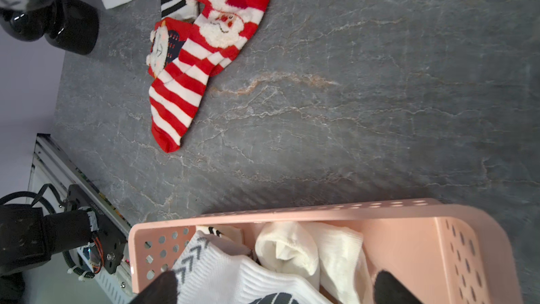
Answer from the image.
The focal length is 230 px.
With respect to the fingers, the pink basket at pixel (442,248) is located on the right.
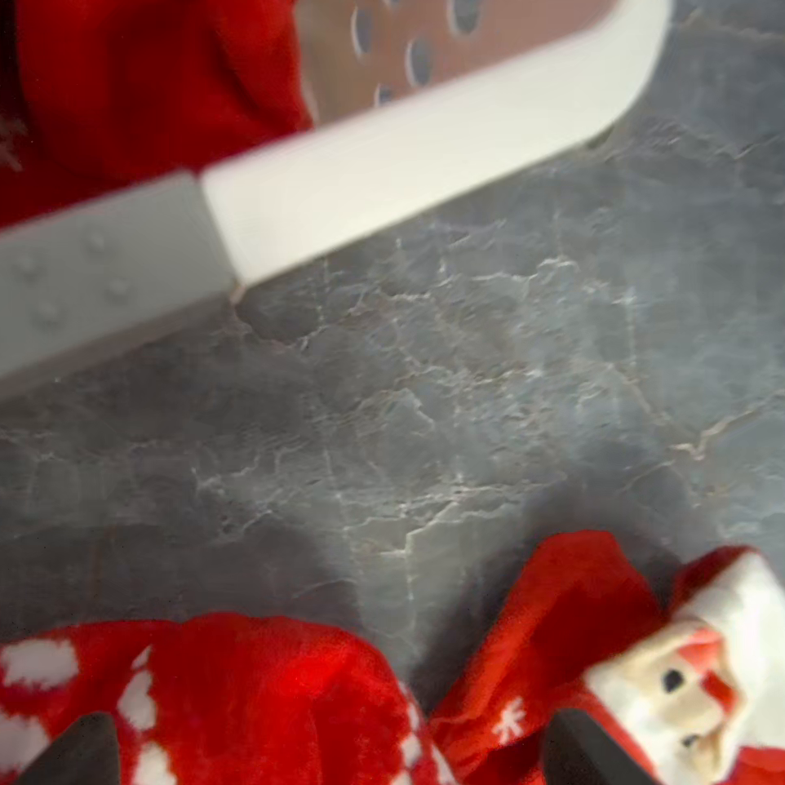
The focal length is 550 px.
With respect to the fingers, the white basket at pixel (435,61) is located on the right.
